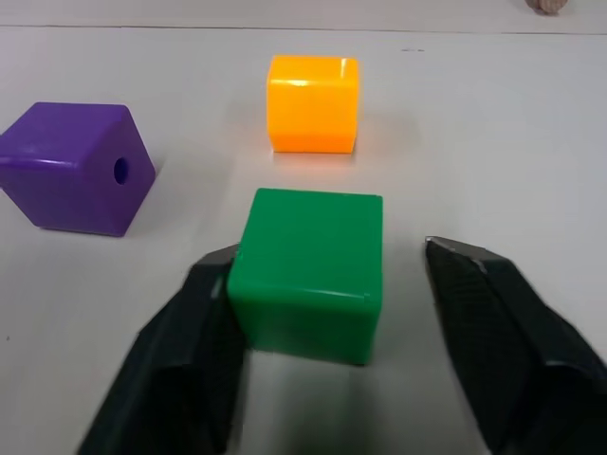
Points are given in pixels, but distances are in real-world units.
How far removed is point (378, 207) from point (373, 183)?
0.04m

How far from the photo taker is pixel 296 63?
0.12 meters

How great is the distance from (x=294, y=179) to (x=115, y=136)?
0.06 meters

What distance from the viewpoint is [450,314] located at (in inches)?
3.49

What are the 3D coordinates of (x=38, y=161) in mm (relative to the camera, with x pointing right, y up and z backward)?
(-67, 16, -92)

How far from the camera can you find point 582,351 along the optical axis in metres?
0.06

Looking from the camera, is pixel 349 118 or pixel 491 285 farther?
pixel 349 118

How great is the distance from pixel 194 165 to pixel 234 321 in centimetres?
7.1

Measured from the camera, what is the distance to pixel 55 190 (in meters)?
0.10

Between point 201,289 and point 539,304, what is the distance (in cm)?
6.2

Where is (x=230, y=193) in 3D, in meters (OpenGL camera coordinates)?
(-0.024, 0.010, -0.120)

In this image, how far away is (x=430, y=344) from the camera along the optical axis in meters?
0.09

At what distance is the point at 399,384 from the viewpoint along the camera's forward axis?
8.0 centimetres

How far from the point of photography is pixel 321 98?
0.12 m

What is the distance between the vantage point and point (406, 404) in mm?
78

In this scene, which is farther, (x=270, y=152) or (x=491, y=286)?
(x=270, y=152)

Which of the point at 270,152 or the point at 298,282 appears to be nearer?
the point at 298,282

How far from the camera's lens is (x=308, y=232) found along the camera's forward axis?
7.9 cm

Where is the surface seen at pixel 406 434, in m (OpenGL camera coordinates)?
(0.021, -0.042, -0.074)

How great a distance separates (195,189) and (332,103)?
0.05m

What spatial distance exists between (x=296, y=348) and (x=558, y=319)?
0.05 metres
